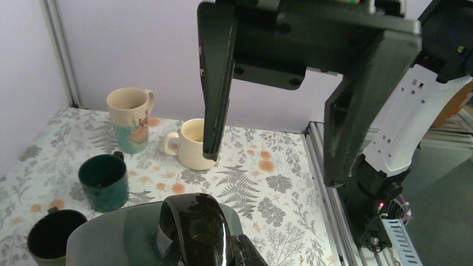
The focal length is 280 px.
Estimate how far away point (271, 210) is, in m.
0.587
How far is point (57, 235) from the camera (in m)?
0.430
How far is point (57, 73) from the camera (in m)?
0.754
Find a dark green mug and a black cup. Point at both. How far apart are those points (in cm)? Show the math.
Dark green mug: at (102, 175), depth: about 57.1 cm
Black cup: at (52, 229), depth: about 42.1 cm
Difference in the image plane: about 7.3 cm
Depth difference = 57.1 - 42.1 = 15.0 cm
Distance = sqrt(difference in the image plane^2 + depth difference^2) = sqrt(7.3^2 + 15.0^2) = 16.7 cm
